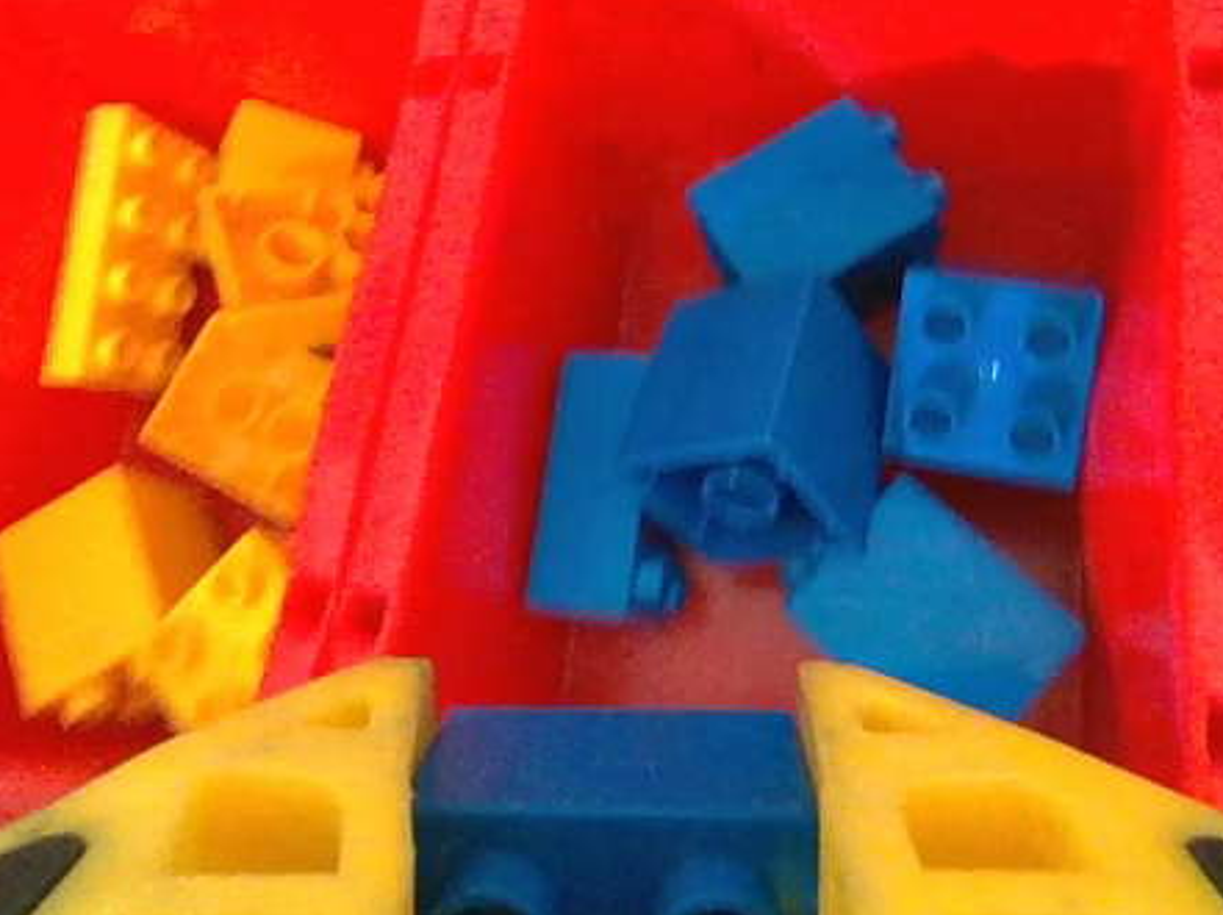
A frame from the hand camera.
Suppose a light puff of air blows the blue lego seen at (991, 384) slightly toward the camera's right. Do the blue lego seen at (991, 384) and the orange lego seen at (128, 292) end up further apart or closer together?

Further apart

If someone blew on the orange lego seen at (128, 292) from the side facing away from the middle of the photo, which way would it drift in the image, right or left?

Right

